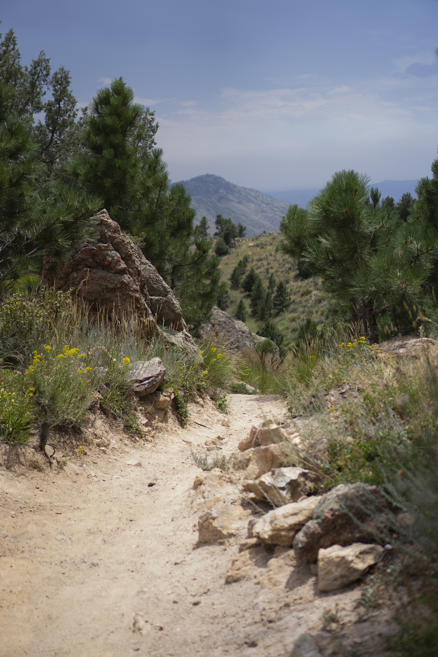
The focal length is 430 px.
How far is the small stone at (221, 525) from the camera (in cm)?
270.5
